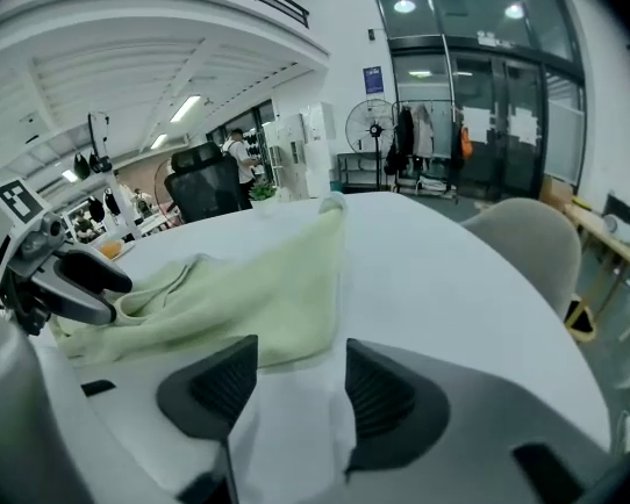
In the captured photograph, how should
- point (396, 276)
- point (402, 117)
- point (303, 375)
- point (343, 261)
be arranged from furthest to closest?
1. point (402, 117)
2. point (343, 261)
3. point (396, 276)
4. point (303, 375)

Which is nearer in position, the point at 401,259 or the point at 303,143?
the point at 401,259

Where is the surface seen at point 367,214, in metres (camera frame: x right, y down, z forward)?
(0.110, -0.078, 0.355)

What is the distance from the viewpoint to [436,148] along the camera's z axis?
91.27 inches

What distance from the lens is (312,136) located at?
2.76 meters

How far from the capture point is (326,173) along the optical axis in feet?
9.47

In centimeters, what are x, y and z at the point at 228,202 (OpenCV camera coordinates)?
(-59.7, -34.8, 111.1)

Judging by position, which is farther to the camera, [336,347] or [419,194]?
[419,194]

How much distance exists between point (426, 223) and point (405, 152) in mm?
2815

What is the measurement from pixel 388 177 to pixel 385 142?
0.58 m

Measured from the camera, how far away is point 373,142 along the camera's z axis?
8.506 ft

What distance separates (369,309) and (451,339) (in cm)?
7.8

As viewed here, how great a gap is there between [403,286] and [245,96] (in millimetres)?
5053

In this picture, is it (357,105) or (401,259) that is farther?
(357,105)

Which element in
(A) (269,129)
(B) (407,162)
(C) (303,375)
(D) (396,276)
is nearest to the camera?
(C) (303,375)

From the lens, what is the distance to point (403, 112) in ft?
6.81

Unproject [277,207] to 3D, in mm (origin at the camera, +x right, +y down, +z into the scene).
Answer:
(-105, -127, 479)

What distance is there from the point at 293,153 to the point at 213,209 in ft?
8.30

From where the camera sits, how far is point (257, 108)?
354.8 cm

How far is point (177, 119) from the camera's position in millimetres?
2403

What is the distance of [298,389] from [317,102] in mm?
3798

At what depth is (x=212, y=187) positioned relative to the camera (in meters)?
1.05

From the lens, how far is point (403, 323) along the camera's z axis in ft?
0.46
